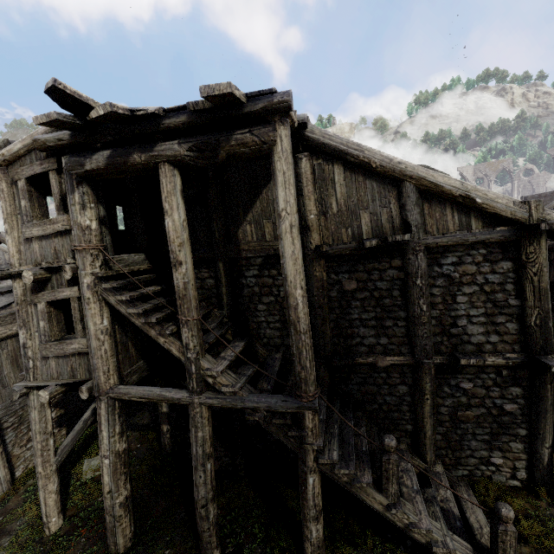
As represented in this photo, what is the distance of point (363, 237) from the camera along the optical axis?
22.5 feet

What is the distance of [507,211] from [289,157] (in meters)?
4.95

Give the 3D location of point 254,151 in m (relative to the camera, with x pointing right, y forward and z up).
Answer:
(-0.39, 4.95, 2.25)

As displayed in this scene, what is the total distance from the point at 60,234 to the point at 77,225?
88 cm

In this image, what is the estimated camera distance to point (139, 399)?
609cm

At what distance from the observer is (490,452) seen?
686 centimetres

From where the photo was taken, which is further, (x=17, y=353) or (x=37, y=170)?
(x=17, y=353)

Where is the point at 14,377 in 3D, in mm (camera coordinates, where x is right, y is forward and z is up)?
(-9144, 9641, -3510)

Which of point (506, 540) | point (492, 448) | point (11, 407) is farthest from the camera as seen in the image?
point (11, 407)

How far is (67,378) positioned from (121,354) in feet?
4.77

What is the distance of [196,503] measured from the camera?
6.12 meters

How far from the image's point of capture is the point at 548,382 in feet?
20.2

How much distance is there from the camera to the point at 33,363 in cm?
683

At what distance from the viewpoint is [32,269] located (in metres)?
6.16

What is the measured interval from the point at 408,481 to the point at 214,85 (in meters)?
8.31

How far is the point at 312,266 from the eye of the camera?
707 cm

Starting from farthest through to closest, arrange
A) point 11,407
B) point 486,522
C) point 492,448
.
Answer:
1. point 11,407
2. point 492,448
3. point 486,522

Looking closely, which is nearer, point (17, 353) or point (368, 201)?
point (368, 201)

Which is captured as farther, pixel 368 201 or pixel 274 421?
pixel 368 201

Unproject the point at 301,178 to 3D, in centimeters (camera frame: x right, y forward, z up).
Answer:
(61, 686, 243)

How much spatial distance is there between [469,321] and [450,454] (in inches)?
138

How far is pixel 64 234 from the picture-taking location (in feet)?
20.8

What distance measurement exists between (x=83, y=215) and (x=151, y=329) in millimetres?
2804
